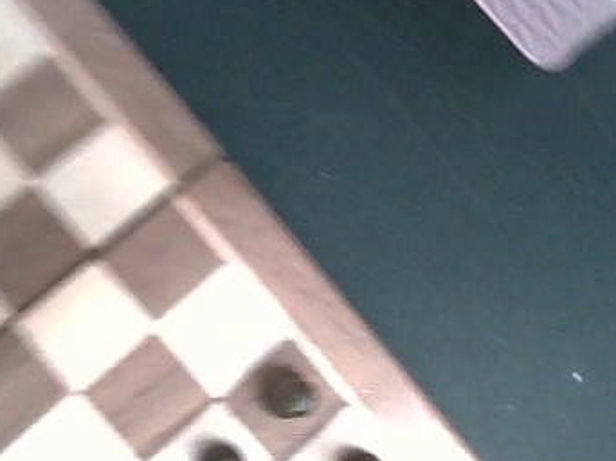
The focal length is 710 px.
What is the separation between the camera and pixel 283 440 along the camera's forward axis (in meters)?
0.22

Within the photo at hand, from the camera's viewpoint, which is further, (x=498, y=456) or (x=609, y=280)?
(x=609, y=280)

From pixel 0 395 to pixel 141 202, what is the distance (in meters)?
0.07

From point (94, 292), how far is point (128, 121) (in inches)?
2.17

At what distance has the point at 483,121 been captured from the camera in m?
0.28

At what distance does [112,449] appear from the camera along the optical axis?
0.21 m

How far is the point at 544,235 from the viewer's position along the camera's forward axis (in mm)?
279

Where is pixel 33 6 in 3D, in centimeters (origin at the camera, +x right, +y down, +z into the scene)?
(-8.7, -7.0, 22.3)

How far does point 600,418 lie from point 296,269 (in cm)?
13.9

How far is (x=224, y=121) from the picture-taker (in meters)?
0.26

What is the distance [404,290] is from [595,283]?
0.08 metres

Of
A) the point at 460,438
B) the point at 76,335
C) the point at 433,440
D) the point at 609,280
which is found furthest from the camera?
the point at 609,280

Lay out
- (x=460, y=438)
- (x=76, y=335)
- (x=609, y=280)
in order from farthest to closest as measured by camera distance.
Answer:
(x=609, y=280) → (x=460, y=438) → (x=76, y=335)

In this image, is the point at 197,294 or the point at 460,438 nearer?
the point at 197,294

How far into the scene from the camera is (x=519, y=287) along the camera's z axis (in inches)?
10.76

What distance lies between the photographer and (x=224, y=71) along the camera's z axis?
260mm

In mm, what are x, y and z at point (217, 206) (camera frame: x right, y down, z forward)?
(-29, -7, 225)

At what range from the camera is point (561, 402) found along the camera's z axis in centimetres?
27.0

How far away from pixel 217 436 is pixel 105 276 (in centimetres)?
6.0

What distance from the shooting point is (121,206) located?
219 millimetres

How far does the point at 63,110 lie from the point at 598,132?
0.21 metres

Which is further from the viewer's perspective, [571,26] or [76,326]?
[571,26]

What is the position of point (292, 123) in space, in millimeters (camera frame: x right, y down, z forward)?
(-6, -39, 263)
